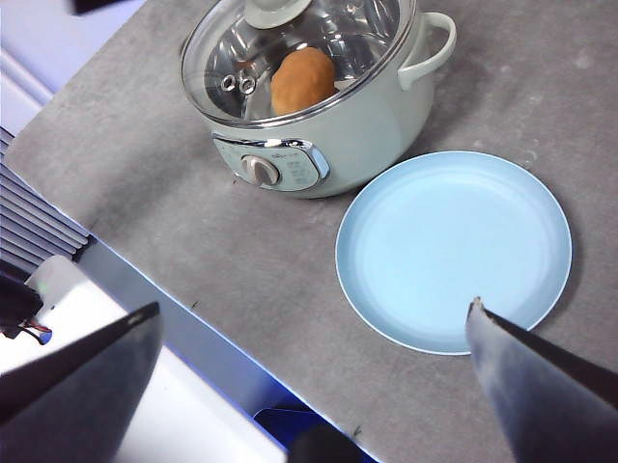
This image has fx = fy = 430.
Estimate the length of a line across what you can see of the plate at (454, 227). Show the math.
True size ≈ 19.8 cm
Opposite edges: (345, 293), (560, 208)
Size in pixels = √((560 - 345)² + (293 - 208)²) = 231 px
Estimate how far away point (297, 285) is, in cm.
44.3
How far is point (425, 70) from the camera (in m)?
0.369
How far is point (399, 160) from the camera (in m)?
0.475
